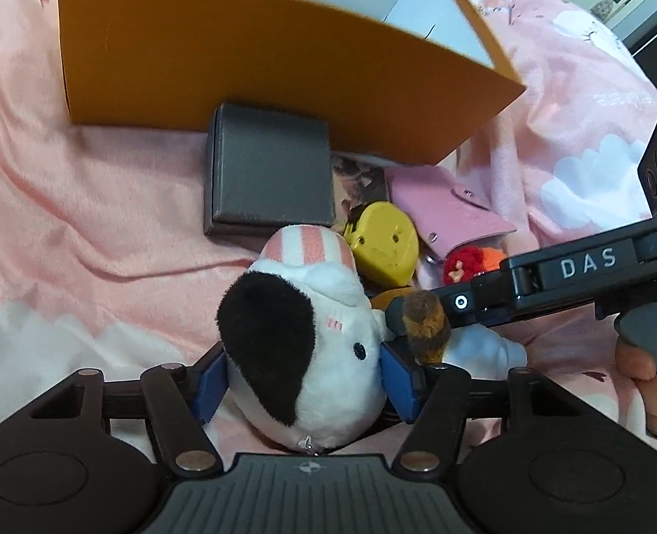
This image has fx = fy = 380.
what depth is point (397, 143) at
In millimetres, please. Number only. 269
Order point (221, 365) and point (200, 101) by distance to the camera: which is closest? point (221, 365)
point (276, 114) further than 300 mm from cam nope
